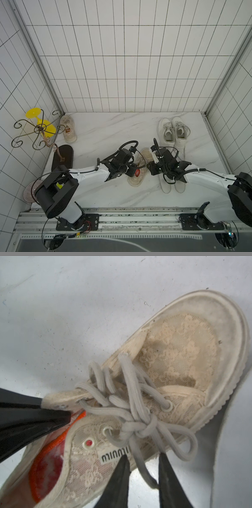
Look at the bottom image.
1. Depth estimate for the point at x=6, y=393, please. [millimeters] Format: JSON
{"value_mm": 109}
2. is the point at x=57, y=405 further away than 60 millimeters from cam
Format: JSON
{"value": true}
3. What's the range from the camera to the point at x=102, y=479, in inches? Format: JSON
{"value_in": 4.4}
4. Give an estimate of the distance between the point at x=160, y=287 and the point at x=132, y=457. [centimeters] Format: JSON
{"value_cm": 17.8}
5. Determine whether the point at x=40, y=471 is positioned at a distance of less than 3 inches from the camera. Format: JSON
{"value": false}
